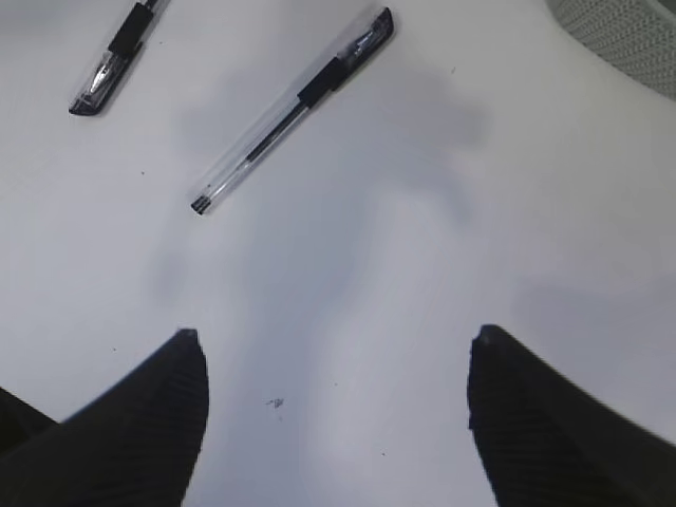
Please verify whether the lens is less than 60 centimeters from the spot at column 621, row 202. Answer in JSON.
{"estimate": true}
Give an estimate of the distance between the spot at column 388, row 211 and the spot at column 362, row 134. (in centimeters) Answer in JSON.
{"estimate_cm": 4.5}
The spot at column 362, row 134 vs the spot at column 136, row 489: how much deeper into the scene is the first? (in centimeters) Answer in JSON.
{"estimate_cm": 20.6}
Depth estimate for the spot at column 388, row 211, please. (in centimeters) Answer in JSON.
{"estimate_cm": 28.9}
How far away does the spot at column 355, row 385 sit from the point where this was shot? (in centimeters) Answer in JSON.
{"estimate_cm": 28.9}
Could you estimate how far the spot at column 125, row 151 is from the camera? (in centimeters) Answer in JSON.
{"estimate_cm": 28.4}
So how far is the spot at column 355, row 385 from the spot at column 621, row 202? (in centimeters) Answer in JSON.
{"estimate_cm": 18.1}
